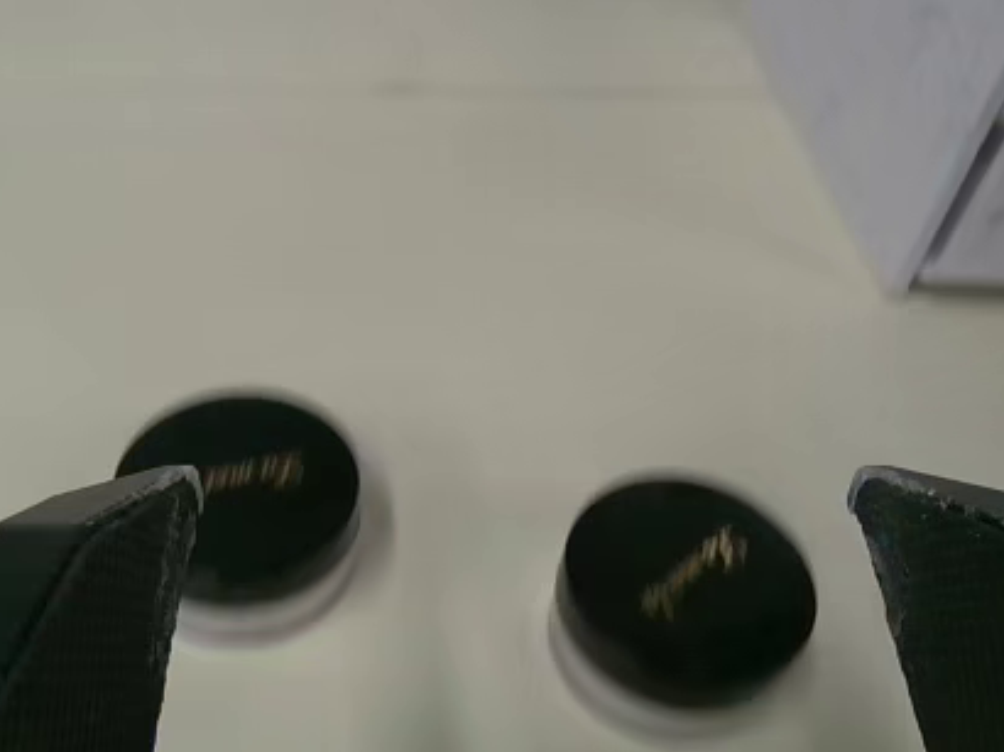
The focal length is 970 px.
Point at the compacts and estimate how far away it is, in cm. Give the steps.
Location: (246, 505)
Endpoints: (209, 397), (300, 622)
Size in the image = √((300 - 209)² + (622 - 397)²) = 243 px
Physical size ≈ 5.4 cm
Distance from the camera = focal length × physical size / size in the image = 970 × 5.4 / 243 = 21.6 cm
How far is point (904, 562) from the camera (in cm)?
9.1
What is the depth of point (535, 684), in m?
0.202
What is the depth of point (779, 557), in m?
0.200
